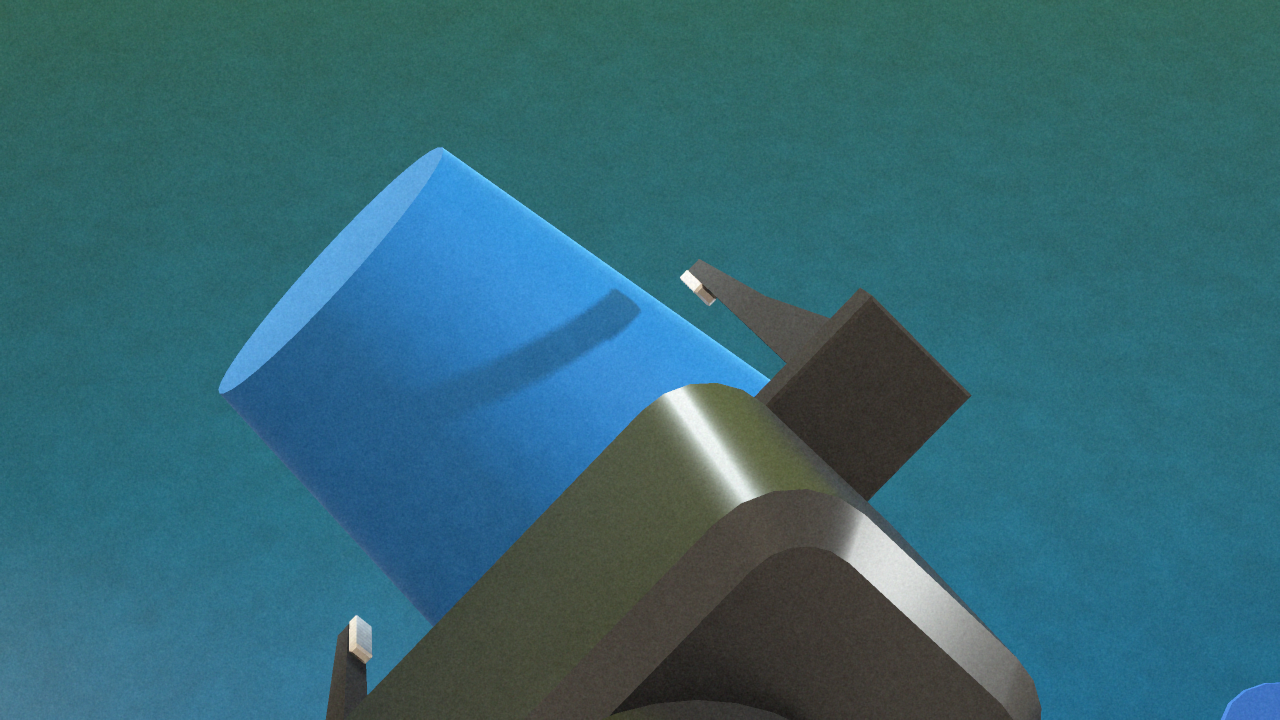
Quick sanity check: point (906, 624) more than 12 centimeters out from the camera? (Y/N)
Answer:
Y.
Which has more distance from the camera: point (194, 165) or point (510, 348)? Use a full sentence.
Answer:
Between point (510, 348) and point (194, 165), the more distant from the lens is point (194, 165).
Hey, which is nearer the camera, point (475, 13) or point (421, 288)? Use a full sentence.
Answer:
Checking point (475, 13) against point (421, 288), the one with less depth is point (421, 288).
How distant is point (475, 13) from point (421, 288)? Use a full sentence.
Answer:
In the real scene, point (421, 288) and point (475, 13) are separated by 278.0 centimeters, point to point.
depth of point (354, 252)
Use a full sentence.
Answer:
Point (354, 252) is at a depth of 29.2 centimeters.
Please report the distance between the lens and point (963, 376). Use a full sentence.
Answer:
The range from the camera to point (963, 376) is 217.8 centimeters.
